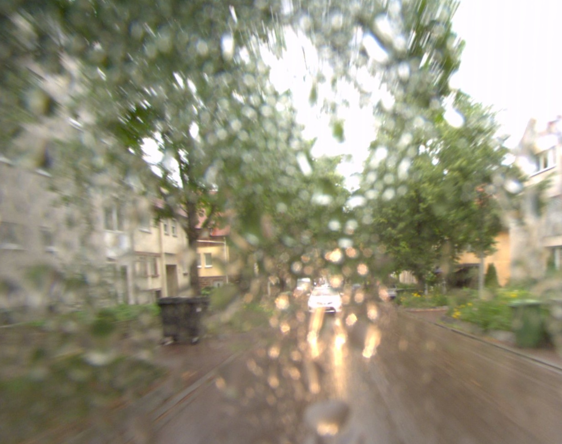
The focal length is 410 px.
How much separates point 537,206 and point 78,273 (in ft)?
51.3

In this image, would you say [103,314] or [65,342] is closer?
[65,342]

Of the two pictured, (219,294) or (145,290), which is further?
(219,294)

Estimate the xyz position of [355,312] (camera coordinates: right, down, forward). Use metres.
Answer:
(4.22, 5.15, 22.59)

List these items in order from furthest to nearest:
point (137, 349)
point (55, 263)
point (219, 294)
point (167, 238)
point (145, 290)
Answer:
point (219, 294) > point (167, 238) > point (145, 290) > point (55, 263) > point (137, 349)

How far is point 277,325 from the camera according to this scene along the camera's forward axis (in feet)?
55.0

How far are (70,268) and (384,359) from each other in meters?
11.2

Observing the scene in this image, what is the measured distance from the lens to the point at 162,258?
86.7ft

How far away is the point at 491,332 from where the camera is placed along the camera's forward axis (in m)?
10.1

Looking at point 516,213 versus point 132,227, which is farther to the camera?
point 132,227

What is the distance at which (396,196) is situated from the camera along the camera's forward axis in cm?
2411

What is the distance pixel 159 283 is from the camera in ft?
84.2

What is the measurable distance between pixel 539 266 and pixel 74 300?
23883 mm

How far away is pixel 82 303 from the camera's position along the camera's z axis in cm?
1454

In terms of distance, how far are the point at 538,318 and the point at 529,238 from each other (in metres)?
19.2

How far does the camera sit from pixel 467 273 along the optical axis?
3278 centimetres

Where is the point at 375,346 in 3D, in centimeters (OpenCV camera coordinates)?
(249, 329, 1038)

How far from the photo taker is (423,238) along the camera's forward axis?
927 inches

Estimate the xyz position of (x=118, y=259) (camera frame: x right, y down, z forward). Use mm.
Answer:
(-7584, 1943, 20516)

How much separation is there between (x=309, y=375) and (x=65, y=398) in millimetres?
3945

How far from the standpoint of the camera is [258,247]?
2267 centimetres

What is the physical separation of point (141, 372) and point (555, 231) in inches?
912

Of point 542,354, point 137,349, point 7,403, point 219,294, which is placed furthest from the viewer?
point 219,294
